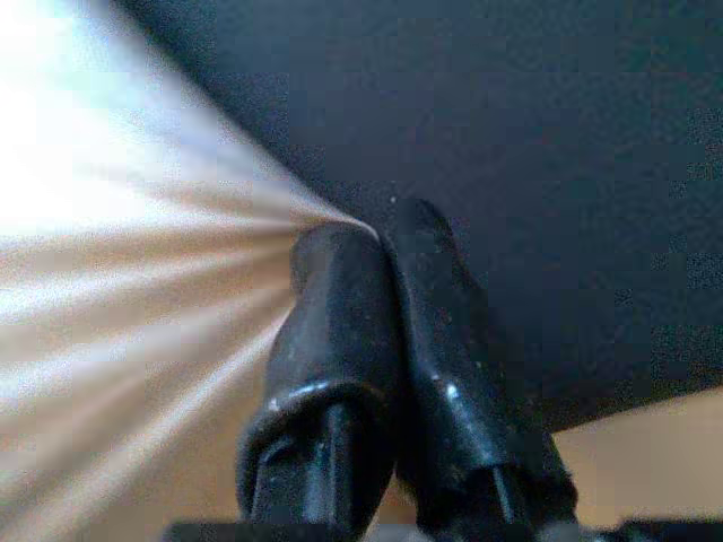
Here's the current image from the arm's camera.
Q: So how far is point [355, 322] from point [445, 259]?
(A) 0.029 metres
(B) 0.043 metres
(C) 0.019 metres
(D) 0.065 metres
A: C
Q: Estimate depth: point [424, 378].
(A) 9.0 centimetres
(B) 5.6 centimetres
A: B
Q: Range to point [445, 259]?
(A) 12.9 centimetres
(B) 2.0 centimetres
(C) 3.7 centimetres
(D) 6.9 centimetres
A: D
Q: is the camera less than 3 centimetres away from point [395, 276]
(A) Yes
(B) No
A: B
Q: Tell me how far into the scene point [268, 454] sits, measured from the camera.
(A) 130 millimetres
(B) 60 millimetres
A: B
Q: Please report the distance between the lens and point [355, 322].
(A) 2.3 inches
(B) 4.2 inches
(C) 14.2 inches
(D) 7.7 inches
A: A
